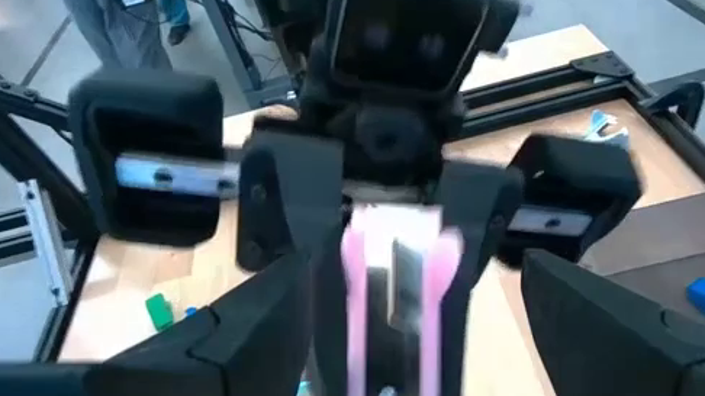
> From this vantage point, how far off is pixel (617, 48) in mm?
2030 millimetres
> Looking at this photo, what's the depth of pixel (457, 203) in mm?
144 millimetres
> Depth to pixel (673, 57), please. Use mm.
1898 millimetres
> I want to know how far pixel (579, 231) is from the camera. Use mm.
180 millimetres
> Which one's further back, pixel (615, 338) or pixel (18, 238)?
pixel (18, 238)
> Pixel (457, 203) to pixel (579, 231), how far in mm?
67 millimetres
